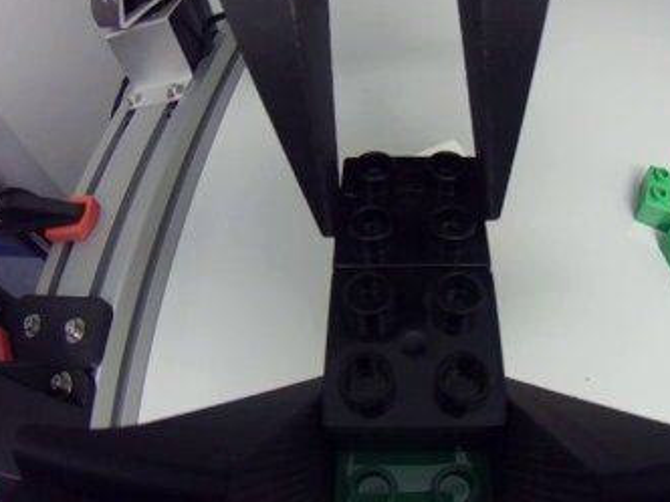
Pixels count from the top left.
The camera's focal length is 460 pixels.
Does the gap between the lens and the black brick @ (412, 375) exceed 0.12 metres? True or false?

false

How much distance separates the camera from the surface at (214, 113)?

0.333 metres

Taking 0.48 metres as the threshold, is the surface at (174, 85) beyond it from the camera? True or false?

false

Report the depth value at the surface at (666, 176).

0.213 metres

